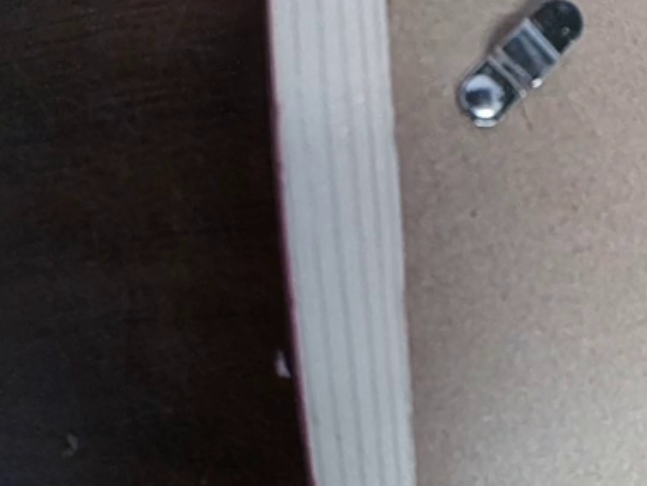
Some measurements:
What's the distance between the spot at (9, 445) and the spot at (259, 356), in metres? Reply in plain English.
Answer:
The distance separating the spot at (9, 445) and the spot at (259, 356) is roughly 0.048 meters.
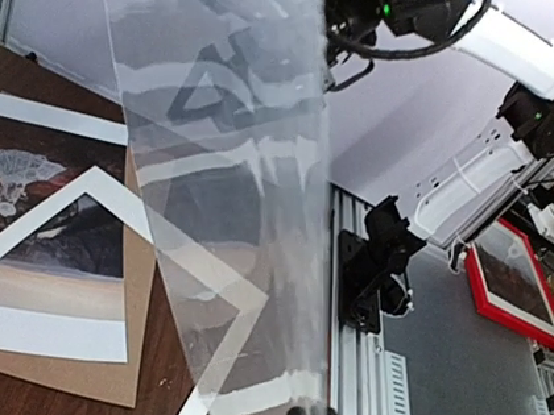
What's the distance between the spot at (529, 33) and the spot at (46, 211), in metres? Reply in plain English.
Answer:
The distance separating the spot at (529, 33) and the spot at (46, 211) is roughly 0.592 meters.
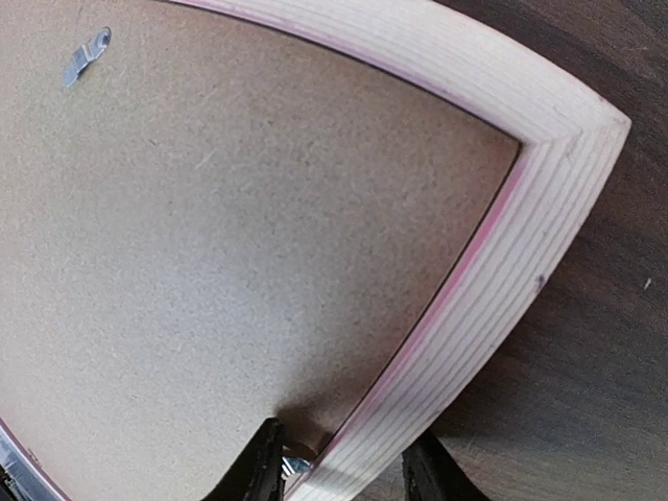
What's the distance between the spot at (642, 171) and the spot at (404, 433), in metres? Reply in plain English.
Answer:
The distance separating the spot at (642, 171) and the spot at (404, 433) is roughly 0.083 meters.
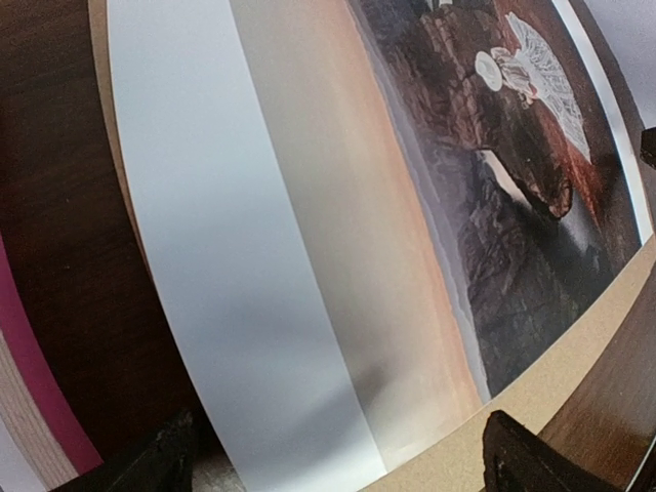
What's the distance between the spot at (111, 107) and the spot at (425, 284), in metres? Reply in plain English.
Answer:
The distance separating the spot at (111, 107) and the spot at (425, 284) is roughly 0.124 meters.
